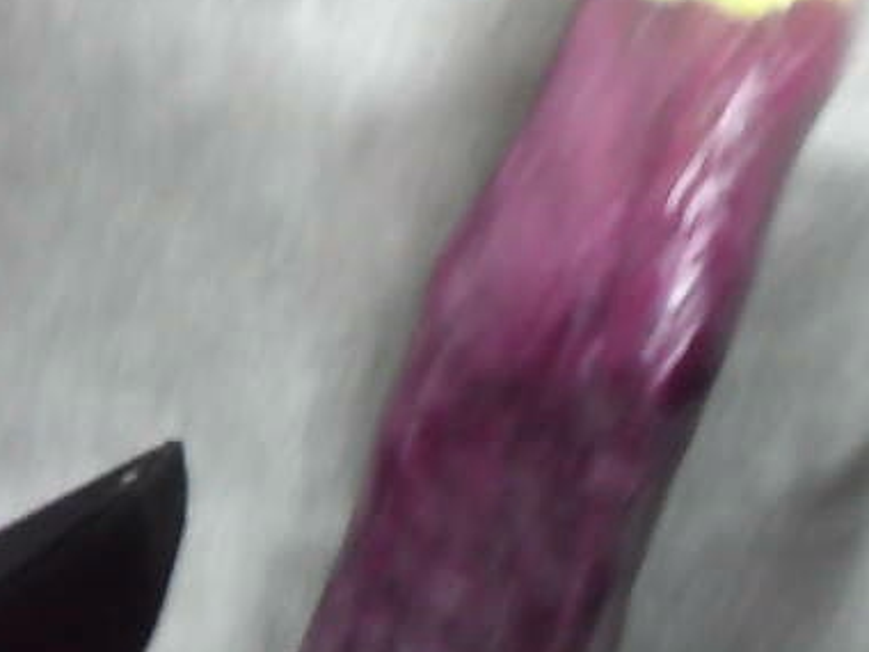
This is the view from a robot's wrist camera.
What left-right and up-down translation of the end effector aligns it with the purple eggplant at [591, 282], leaving depth alone in centimeters?
right 0.6, up 2.8
